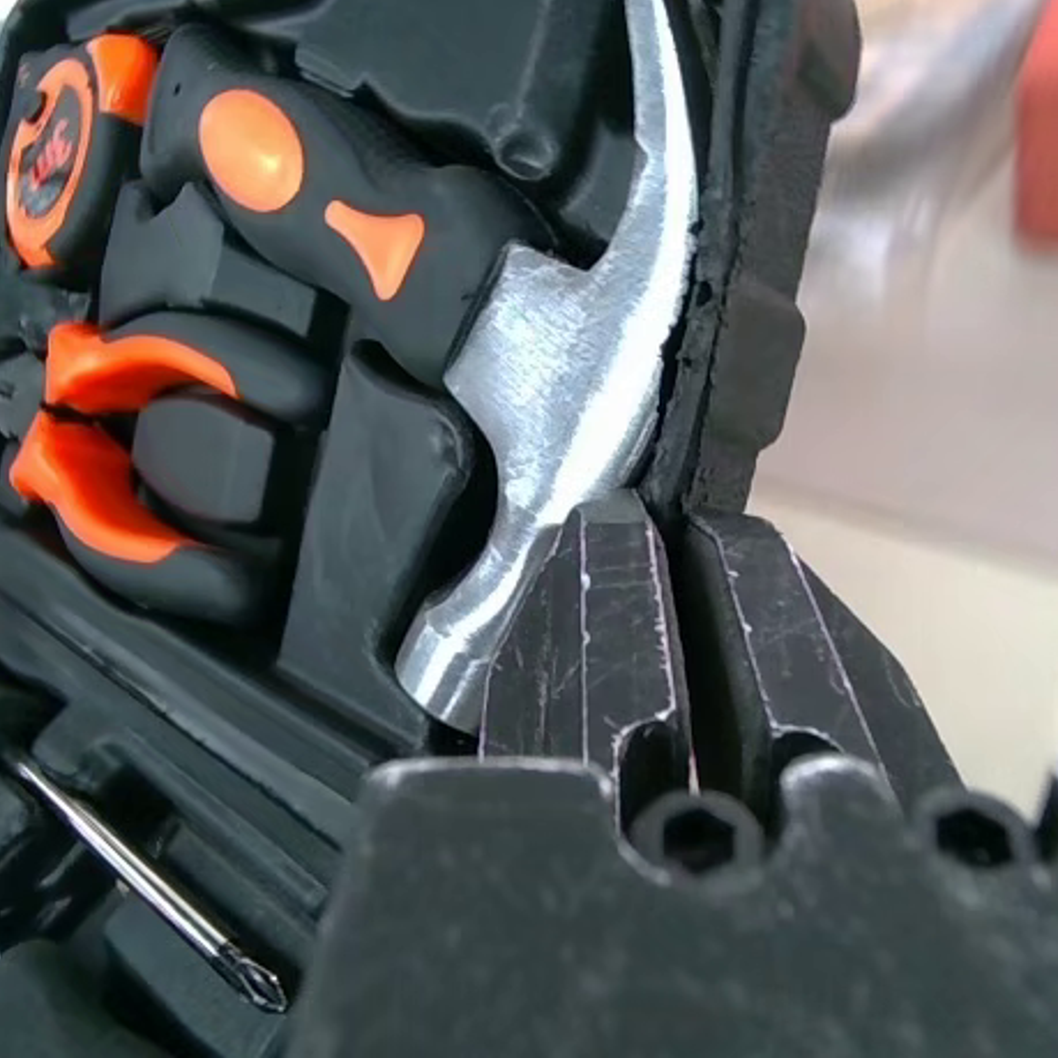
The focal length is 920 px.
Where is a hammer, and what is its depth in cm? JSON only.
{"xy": [542, 344], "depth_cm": 11.2}
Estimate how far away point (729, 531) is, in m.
0.093
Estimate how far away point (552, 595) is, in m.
0.078
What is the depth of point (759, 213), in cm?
10.1
